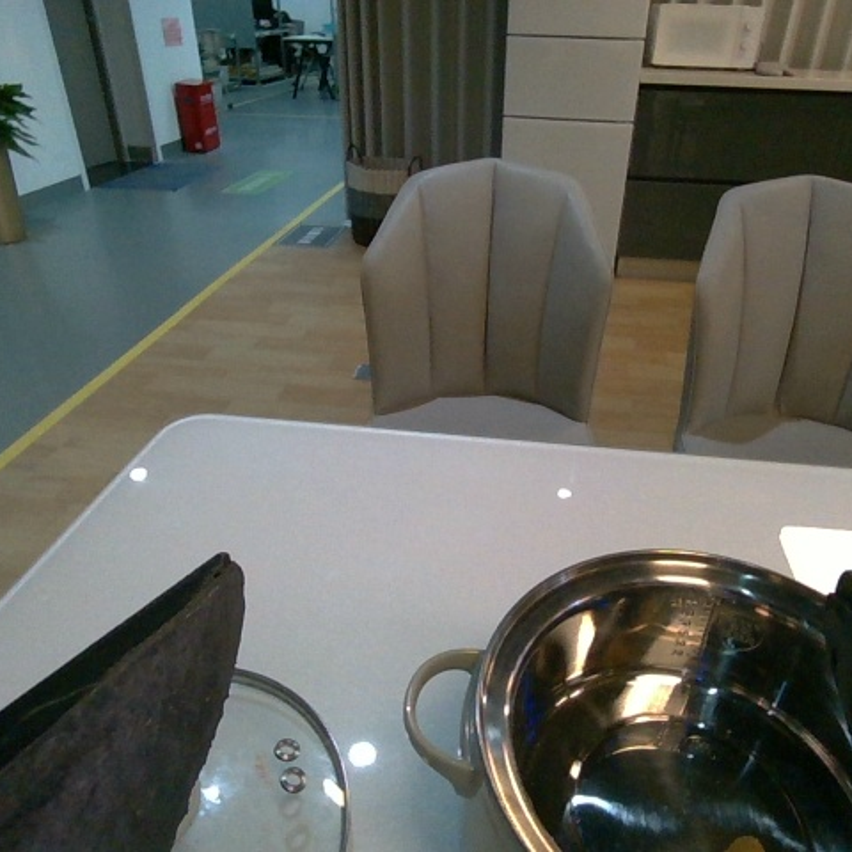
The pot at (652, 700) lies to the gripper's right.
The remaining forward travel before the fingers are even with the pot at (652, 700) is 211 mm.
